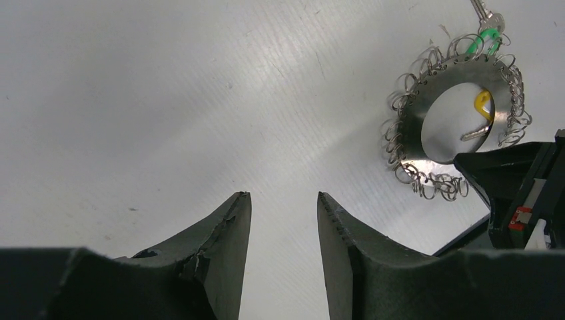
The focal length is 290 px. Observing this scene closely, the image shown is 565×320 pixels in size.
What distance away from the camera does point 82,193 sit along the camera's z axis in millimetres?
239

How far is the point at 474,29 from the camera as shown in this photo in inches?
10.47

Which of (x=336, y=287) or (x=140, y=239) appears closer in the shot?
(x=336, y=287)

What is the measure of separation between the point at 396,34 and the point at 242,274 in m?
0.234

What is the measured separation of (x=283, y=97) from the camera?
0.814 feet

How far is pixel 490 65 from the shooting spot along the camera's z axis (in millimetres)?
281

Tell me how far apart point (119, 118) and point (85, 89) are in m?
0.030

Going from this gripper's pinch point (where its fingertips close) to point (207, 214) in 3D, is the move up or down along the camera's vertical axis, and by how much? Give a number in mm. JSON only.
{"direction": "down", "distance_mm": 31}

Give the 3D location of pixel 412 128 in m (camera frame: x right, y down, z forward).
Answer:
(0.125, -0.033, 0.287)

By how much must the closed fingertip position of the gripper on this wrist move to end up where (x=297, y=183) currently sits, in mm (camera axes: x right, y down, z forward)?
(12, 3, 131)

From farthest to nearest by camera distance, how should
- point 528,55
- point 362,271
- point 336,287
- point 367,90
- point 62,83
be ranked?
point 528,55 → point 367,90 → point 62,83 → point 336,287 → point 362,271

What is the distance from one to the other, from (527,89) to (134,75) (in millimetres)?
380

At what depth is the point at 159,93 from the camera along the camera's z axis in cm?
22.6

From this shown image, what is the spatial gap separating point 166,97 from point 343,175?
0.575 feet

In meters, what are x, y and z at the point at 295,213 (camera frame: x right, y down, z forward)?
(0.009, 0.052, 0.291)

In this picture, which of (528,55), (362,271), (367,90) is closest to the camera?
(362,271)

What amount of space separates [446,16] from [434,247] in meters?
0.258

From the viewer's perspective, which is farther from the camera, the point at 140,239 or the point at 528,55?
the point at 528,55

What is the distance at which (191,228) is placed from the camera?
0.095 metres

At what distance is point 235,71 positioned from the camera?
233 mm

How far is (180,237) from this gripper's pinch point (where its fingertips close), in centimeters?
7.0

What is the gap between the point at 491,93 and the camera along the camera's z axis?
0.294 metres

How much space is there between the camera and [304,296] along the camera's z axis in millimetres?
334

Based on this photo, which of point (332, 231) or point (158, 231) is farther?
point (158, 231)

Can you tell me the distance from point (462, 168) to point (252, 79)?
0.220 metres

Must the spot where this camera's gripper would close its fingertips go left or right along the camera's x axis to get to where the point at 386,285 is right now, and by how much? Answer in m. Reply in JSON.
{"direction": "right", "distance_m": 0.018}

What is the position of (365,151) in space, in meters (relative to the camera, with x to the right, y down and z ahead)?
(0.078, -0.010, 0.285)
